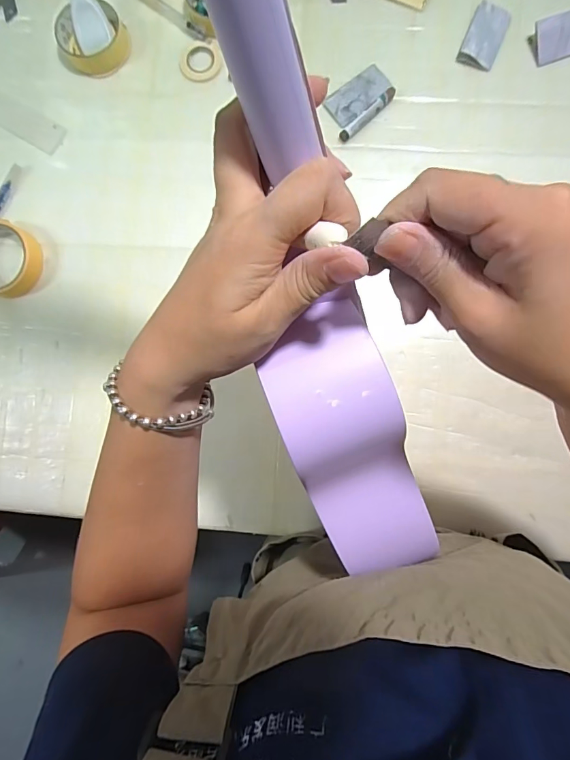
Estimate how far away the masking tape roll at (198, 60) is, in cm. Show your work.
Endpoints: (179, 62), (222, 62)
Actual span: about 5.2 cm
Span in the image = 222 - 179 = 43 px
Focal length: about 400 px
Depth = focal length * actual span / span in the image = 400 * 5.2 / 43 = 48.4 cm
